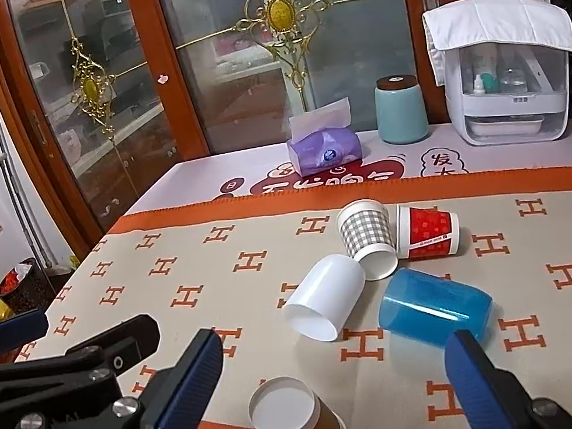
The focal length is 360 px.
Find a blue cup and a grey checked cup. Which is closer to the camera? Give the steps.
Blue cup: pixel (434, 305), depth ≈ 32.8 cm
Grey checked cup: pixel (367, 235), depth ≈ 42.6 cm
Depths: 32.8 < 42.6
Closer: blue cup
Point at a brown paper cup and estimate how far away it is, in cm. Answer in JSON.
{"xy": [300, 428], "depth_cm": 22.7}
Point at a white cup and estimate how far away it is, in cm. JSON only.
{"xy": [326, 297], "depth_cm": 36.8}
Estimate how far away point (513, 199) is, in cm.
51.5
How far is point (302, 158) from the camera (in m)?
0.692
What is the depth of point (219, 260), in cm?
54.5
